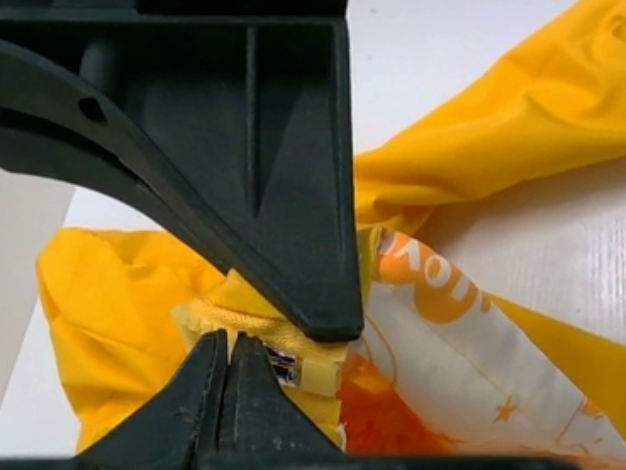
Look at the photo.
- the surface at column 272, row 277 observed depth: 14.7 cm
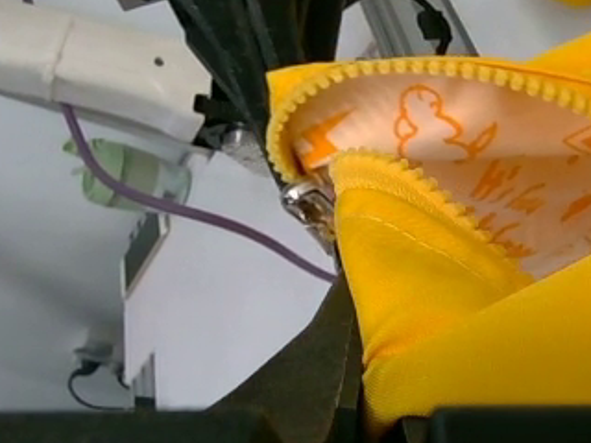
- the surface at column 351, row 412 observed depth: 7.8 cm
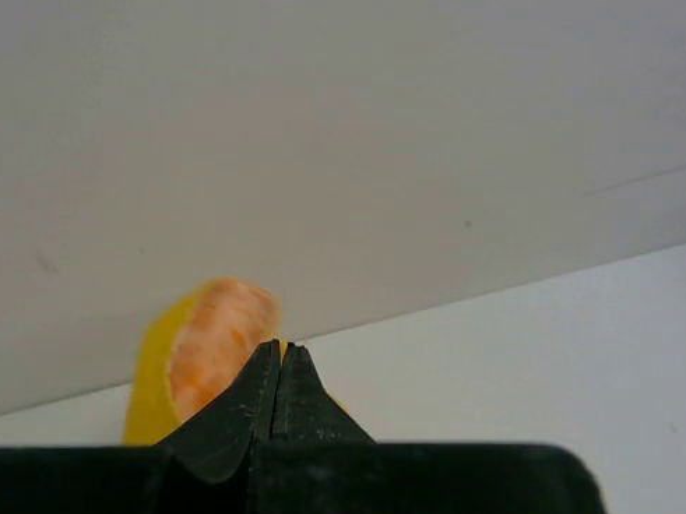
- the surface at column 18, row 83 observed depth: 32.7 cm
